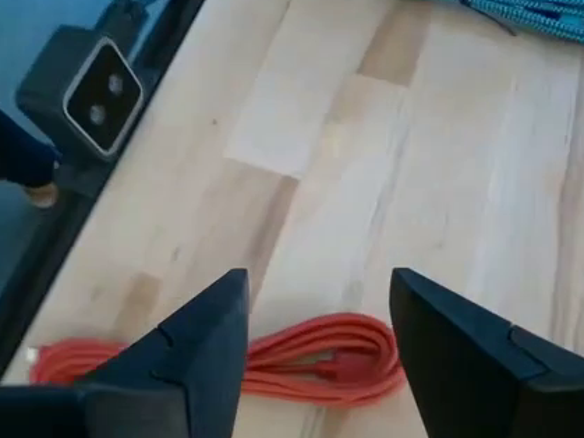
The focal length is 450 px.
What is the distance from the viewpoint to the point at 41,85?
0.623ft

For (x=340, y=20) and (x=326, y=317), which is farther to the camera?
(x=340, y=20)

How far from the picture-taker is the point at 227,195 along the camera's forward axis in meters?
0.229

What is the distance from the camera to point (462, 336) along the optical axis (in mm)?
74

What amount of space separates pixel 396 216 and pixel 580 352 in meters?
0.096

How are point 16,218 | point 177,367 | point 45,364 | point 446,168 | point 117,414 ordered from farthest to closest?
point 16,218 → point 446,168 → point 45,364 → point 177,367 → point 117,414

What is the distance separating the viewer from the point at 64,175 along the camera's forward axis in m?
0.230

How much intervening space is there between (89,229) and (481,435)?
0.207 metres

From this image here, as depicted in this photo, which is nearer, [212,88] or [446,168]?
[446,168]

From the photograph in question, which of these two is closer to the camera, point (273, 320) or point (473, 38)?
point (273, 320)

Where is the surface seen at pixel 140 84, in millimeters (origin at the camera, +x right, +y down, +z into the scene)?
(-80, -70, 232)

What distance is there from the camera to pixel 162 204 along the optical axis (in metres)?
0.229

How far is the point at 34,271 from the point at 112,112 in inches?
3.43

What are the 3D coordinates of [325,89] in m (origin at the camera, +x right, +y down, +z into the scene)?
(0.018, -0.071, 0.248)

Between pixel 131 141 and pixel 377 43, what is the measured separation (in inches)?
5.84

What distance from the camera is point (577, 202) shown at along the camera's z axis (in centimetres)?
21.8

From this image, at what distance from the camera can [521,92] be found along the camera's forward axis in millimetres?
241

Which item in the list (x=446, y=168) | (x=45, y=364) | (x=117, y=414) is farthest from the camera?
(x=446, y=168)

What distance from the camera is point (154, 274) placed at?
0.217 meters

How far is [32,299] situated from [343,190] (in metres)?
0.160

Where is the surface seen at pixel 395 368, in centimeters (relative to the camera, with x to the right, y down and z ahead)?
(4.1, 5.9, 18.1)

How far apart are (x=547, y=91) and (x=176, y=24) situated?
0.699 feet

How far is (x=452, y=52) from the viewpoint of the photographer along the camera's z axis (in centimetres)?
25.2
